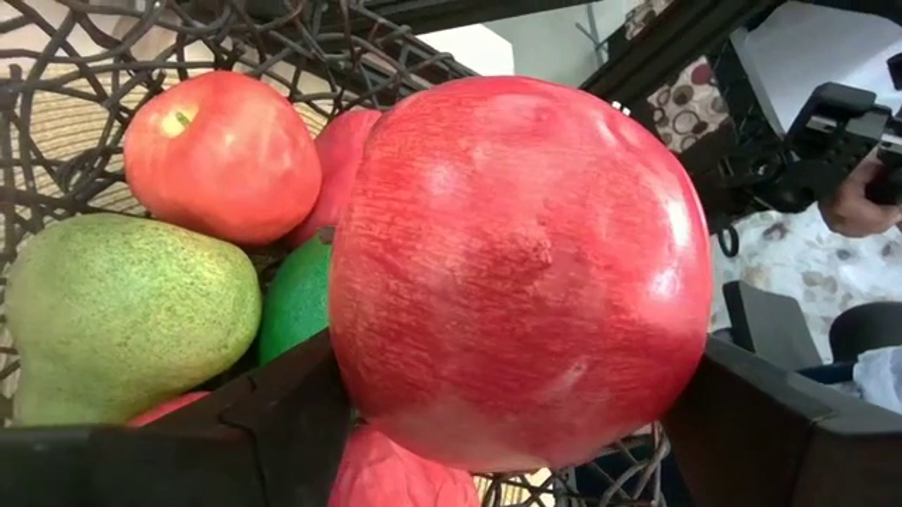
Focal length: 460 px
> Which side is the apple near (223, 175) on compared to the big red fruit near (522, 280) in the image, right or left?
Left
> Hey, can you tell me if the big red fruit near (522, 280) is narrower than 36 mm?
No
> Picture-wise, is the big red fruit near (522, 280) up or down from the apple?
Down
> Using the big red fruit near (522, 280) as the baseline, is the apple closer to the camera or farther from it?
Farther
